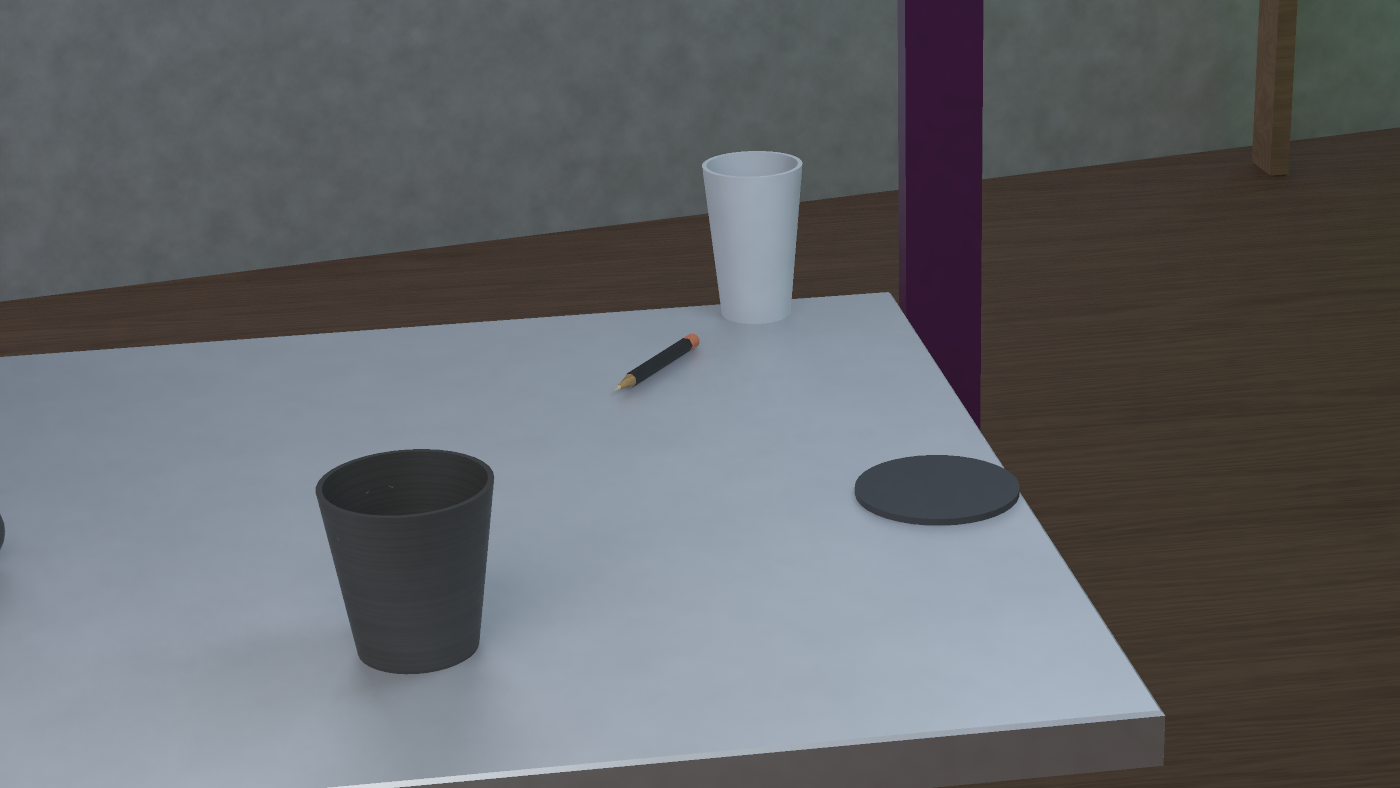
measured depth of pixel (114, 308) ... 4.08 m.
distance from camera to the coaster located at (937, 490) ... 1.37 m.
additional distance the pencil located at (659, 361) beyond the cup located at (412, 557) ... 0.41 m.
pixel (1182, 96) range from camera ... 4.71 m.
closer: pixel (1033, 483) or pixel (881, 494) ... Pixel (881, 494).
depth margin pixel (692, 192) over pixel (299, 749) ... 3.34 m.
